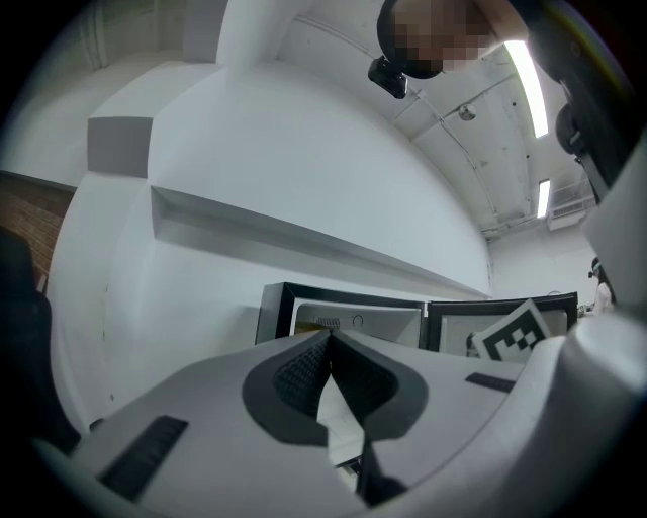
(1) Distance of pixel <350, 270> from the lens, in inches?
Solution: 33.2
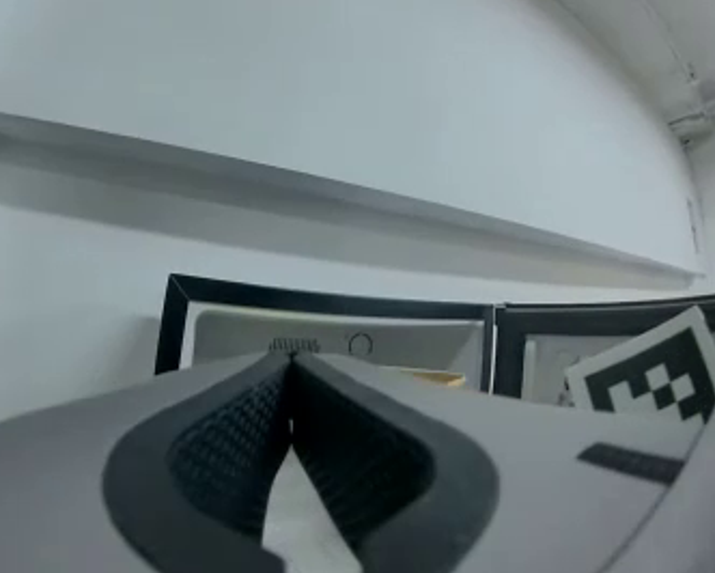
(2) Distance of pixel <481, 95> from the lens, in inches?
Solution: 37.5
